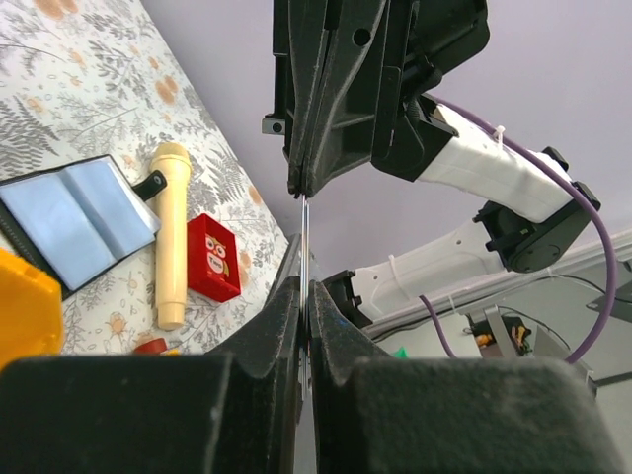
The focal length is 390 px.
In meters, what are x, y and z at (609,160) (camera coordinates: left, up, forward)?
(-0.554, 0.147, 0.703)

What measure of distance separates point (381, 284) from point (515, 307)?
0.517 metres

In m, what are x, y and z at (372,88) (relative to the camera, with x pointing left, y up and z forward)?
(-0.034, 0.081, 0.205)

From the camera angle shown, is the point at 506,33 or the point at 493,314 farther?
the point at 493,314

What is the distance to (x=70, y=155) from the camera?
14.93 inches

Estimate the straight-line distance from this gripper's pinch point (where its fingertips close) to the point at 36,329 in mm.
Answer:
195

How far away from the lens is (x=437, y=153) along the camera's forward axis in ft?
1.106

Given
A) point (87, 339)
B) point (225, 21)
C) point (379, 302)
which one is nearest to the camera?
point (87, 339)

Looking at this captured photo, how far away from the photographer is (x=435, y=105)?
0.351 meters

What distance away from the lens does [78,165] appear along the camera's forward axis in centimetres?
36.5

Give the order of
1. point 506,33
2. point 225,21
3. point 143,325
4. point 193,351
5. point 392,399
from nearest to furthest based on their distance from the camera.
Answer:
point 392,399 → point 143,325 → point 193,351 → point 506,33 → point 225,21

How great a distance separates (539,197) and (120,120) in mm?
487

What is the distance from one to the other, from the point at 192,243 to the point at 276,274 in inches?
9.58

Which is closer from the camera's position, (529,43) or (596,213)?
(596,213)

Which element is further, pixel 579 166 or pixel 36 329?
pixel 579 166

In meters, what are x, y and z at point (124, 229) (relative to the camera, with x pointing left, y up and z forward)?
(0.184, 0.011, 0.385)

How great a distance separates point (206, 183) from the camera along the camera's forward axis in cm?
60.1

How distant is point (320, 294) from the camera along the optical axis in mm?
124

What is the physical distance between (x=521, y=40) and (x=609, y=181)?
322 mm

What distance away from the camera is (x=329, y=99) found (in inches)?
6.67

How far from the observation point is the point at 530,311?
0.885 meters

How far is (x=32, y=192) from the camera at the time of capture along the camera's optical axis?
31.7cm

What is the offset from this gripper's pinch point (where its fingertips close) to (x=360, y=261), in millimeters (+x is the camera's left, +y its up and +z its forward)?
(-121, -30, 739)

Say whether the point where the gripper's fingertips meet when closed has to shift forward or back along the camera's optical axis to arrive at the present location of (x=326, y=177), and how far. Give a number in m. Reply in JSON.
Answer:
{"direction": "forward", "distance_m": 0.030}

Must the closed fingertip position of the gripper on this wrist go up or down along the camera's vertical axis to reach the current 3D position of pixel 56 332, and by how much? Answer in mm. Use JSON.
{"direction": "down", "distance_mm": 41}

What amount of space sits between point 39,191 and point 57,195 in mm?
16

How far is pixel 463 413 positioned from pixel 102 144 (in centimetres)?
47.9
